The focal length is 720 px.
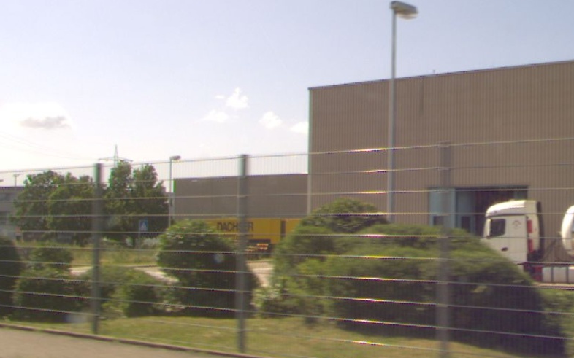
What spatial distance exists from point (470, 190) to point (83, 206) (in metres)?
29.3

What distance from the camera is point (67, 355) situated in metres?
8.25

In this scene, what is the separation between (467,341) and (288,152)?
377cm

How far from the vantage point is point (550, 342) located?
384 inches

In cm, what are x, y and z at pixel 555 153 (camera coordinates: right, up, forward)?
(1279, 124, 3271)

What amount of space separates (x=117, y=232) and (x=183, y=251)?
190 inches

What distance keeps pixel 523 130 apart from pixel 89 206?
27948 millimetres

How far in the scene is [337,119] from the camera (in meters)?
41.1

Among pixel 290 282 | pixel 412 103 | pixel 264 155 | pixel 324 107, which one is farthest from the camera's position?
pixel 324 107

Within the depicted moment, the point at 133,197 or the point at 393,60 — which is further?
the point at 393,60

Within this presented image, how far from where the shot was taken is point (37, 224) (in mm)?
10593

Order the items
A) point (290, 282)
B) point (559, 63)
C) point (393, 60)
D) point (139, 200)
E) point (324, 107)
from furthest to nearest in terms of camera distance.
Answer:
point (324, 107) → point (559, 63) → point (393, 60) → point (290, 282) → point (139, 200)

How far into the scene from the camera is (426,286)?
999 cm

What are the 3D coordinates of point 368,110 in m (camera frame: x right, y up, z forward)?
(4.55, 3.65, 39.73)

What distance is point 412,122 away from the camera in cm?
3789

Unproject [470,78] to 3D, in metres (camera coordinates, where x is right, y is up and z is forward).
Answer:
(9.36, 4.99, 35.84)

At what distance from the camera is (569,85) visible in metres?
32.5

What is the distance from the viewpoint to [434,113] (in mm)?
37061

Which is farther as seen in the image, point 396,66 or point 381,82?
point 381,82

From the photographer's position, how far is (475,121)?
117 ft

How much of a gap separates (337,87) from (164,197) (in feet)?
108

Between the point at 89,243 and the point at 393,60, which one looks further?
the point at 393,60

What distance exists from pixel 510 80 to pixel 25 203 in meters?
28.2
